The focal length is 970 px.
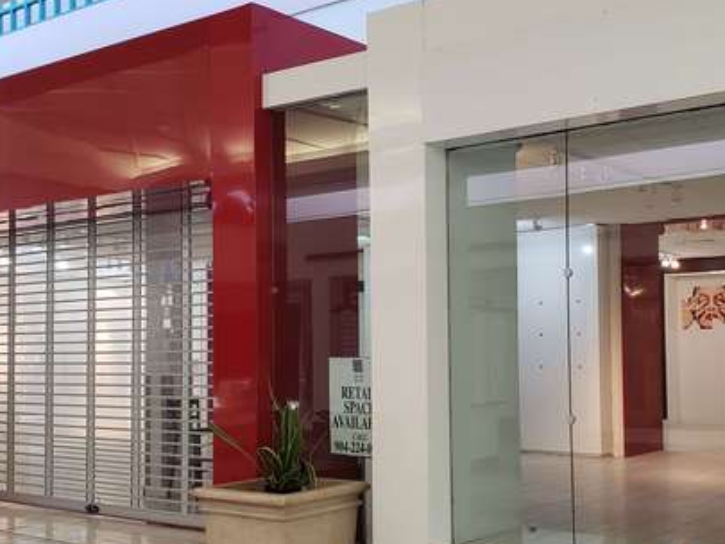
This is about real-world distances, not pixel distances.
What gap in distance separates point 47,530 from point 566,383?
4891mm

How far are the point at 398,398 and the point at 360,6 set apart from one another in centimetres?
417

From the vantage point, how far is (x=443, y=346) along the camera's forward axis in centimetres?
578

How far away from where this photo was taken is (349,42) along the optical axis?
7599 millimetres

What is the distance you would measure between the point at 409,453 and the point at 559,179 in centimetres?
184

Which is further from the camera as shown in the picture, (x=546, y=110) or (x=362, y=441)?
(x=362, y=441)

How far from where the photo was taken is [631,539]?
5.38 metres

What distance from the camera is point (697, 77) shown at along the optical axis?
472 centimetres

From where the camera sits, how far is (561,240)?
5688 millimetres

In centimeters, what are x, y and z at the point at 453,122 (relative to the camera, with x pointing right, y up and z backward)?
(53, 86, -565)

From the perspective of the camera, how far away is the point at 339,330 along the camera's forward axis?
6.42 metres

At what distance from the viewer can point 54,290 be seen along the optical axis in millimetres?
9605

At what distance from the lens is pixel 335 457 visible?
20.8 ft

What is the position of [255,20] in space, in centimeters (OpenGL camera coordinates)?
(-71, 168, -671)

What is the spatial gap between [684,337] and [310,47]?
11.0 ft

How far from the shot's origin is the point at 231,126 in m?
6.75

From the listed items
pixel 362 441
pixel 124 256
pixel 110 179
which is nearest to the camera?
pixel 362 441

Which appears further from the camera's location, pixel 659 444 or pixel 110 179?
pixel 110 179

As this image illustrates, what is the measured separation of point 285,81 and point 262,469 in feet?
8.40

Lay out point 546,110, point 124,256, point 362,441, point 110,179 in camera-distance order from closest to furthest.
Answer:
point 546,110, point 362,441, point 110,179, point 124,256

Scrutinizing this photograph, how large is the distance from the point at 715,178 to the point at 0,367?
7473 mm

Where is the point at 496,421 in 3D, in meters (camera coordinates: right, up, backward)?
(0.82, -0.91, -5.84)
